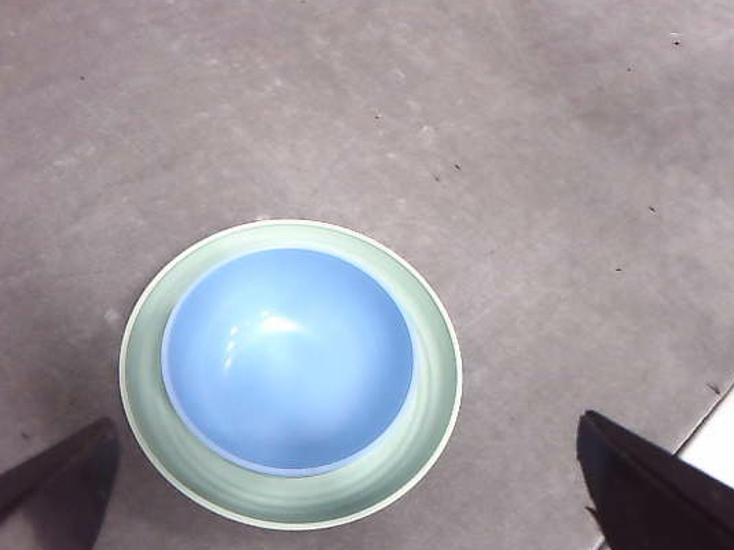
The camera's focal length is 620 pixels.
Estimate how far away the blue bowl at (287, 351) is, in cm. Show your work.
Physical size ≈ 13.8 cm
Edges: (203, 275), (371, 443)
Size in the image = √((371 − 203)² + (443 − 275)²) = 238 px
Distance = focal length × physical size / size in the image = 620 × 13.8 / 238 = 35.9 cm
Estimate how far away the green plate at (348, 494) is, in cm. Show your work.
Physical size ≈ 20.0 cm
Edges: (120, 374), (461, 374)
Size in the image = 461 − 120 = 341 px
Distance = focal length × physical size / size in the image = 620 × 20.0 / 341 = 36.4 cm
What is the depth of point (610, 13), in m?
0.68
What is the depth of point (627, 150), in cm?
56.1
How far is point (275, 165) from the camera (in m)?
0.48
